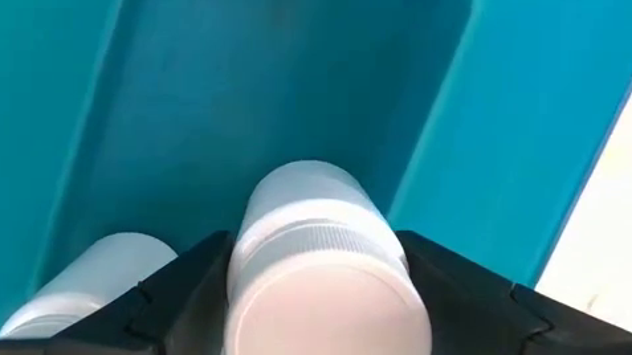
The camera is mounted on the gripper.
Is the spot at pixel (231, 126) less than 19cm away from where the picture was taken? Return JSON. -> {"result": true}
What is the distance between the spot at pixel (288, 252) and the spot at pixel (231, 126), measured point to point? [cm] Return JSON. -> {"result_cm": 7.6}
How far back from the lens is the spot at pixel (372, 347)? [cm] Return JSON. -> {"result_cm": 7.7}
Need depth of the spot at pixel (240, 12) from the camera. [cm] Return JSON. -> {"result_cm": 13.5}
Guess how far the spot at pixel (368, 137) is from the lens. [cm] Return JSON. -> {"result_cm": 14.7}
